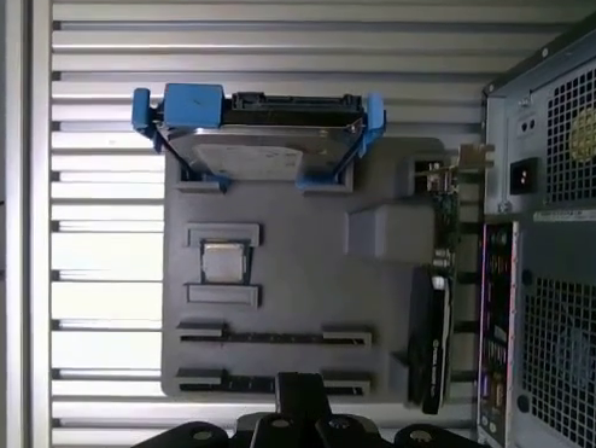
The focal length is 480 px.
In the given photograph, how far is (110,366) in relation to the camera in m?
0.365

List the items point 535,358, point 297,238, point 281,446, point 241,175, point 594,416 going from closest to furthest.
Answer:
point 281,446, point 594,416, point 535,358, point 241,175, point 297,238

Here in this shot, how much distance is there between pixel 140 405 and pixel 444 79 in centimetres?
35.3

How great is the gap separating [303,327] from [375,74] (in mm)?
207

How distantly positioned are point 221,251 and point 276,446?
10.42 inches

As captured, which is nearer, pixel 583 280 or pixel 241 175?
pixel 583 280

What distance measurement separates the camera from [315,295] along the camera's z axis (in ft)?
1.209

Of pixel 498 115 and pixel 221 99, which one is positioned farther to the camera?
pixel 498 115

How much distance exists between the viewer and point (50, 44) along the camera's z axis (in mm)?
368

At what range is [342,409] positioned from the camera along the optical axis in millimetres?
374

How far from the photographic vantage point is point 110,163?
369 mm

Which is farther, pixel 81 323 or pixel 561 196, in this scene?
pixel 81 323

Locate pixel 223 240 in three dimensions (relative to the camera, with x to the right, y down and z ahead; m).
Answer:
(-0.056, 0.013, 0.356)

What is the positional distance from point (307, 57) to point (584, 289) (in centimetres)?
25.1

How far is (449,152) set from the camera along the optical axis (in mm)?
387

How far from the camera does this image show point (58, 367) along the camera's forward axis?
363 mm

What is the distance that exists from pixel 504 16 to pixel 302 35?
16.1 centimetres

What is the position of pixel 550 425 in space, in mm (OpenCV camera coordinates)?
(148, 118, 283)

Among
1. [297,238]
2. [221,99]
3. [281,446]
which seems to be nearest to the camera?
[281,446]

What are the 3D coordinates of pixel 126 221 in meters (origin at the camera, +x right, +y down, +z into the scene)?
(-0.136, -0.002, 0.368)

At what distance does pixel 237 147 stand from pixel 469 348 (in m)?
0.256

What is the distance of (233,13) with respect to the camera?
378mm

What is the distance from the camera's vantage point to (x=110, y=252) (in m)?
0.367
